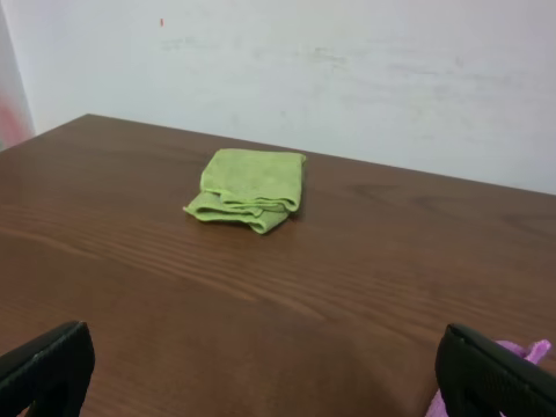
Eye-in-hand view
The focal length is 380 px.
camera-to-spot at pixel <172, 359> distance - 11.0 inches
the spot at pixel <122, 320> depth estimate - 12.0 inches
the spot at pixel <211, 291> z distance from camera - 13.5 inches
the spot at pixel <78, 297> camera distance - 12.7 inches
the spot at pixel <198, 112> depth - 26.9 inches
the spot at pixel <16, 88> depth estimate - 29.9 inches
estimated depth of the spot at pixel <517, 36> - 20.0 inches
